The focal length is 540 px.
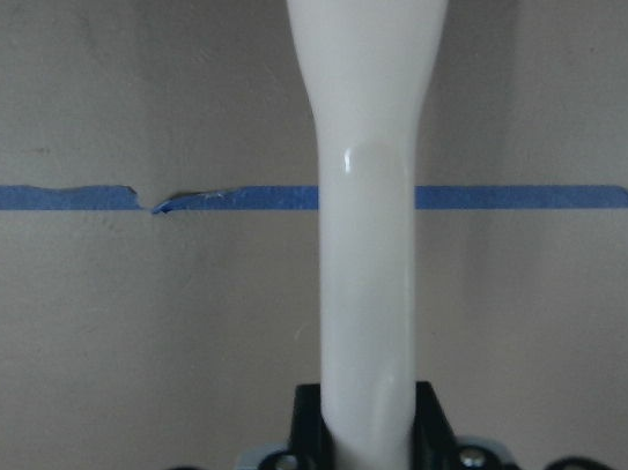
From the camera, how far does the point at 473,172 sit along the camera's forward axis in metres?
0.202

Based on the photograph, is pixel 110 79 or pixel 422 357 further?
pixel 422 357

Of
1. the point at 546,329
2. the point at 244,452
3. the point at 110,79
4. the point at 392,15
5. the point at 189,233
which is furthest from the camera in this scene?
the point at 244,452

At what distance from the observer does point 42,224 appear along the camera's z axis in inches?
8.07

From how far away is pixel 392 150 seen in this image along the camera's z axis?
129mm

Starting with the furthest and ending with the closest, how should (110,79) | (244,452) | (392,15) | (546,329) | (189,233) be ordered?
(244,452) → (546,329) → (189,233) → (110,79) → (392,15)

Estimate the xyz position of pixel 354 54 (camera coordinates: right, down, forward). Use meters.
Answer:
(0.009, -0.042, 0.123)

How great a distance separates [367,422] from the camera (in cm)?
13.1

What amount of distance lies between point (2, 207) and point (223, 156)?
0.085 m

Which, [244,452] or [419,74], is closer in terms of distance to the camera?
[419,74]

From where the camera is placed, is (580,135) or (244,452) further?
(244,452)

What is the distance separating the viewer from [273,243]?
0.696 feet

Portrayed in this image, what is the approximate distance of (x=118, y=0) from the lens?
171mm

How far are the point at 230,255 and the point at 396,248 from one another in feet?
0.325

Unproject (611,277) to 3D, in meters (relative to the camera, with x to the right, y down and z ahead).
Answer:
(0.126, 0.018, 0.226)

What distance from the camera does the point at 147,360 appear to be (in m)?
0.236

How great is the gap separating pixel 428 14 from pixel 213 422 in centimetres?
20.3

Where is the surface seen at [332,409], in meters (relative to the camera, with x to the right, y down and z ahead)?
(0.005, 0.043, 0.134)

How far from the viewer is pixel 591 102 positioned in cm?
19.1

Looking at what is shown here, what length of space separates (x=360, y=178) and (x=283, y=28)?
7.6 centimetres

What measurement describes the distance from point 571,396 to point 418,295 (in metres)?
0.099

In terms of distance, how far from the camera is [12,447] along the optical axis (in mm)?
255

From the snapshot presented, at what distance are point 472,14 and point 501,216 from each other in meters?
0.077
